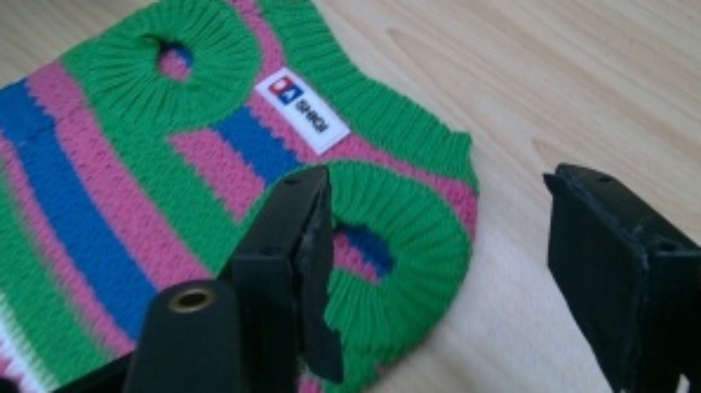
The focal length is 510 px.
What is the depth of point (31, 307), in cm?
14.7
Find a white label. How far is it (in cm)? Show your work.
Position in the image: (306, 114)
Endpoints: (290, 121), (319, 94)
Size in pixels = √((319 − 290)² + (121 − 94)²) = 40 px
Physical size ≈ 1.5 cm
Distance = focal length × physical size ÷ size in pixels = 510 × 1.5 ÷ 40 = 19.1 cm
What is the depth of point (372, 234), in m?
0.158
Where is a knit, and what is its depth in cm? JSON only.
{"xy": [85, 184], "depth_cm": 16.7}
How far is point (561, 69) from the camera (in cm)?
20.6
